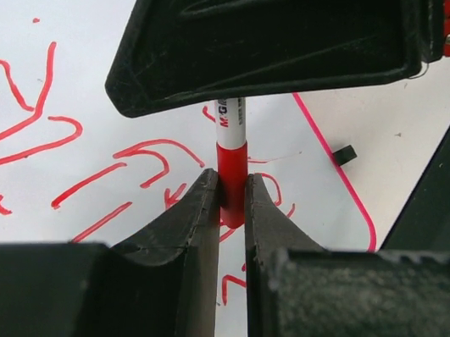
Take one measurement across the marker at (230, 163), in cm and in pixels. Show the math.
Physical size ≈ 1.0 cm
Opposite edges: (218, 164), (247, 162)
Size in pixels = √((247 - 218)² + (164 - 162)²) = 29 px
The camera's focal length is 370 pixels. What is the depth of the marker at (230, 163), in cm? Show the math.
Distance from the camera = focal length × physical size / size in pixels = 370 × 1.0 / 29 = 12.8 cm
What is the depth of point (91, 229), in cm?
20.2
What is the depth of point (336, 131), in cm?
35.1
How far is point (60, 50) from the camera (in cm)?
23.2
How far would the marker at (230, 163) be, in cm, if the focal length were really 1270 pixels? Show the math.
Distance from the camera = focal length × physical size / size in pixels = 1270 × 1.0 / 29 = 43.8 cm
